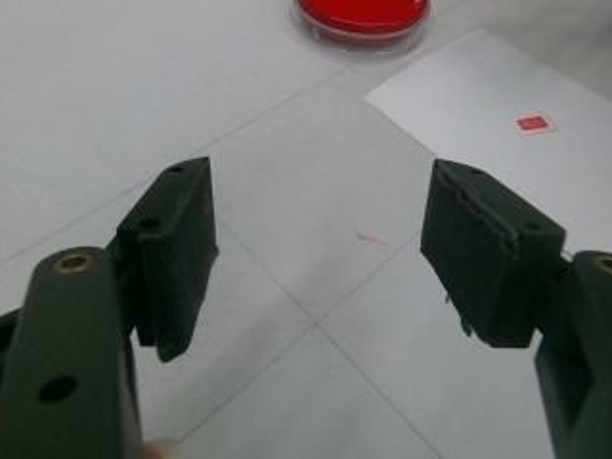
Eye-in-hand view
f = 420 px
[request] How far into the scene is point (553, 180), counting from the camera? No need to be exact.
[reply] 19 cm
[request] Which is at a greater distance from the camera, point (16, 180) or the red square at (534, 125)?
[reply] the red square at (534, 125)
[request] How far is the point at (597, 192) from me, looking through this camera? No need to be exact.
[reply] 19 cm
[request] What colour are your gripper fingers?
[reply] Dark grey or black
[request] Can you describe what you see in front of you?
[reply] My two dark gripper fingers are open over a pale surface marked with thin crossing lines. Beyond them are a round red item with a clear rim, partly cut off at the top, and a white sheet with a small red mark on it. Nothing is between my fingers except the bare surface, which has a faint reddish streak.
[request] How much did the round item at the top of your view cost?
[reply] I can't tell its price from what I see.
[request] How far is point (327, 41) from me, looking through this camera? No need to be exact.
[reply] 23 cm
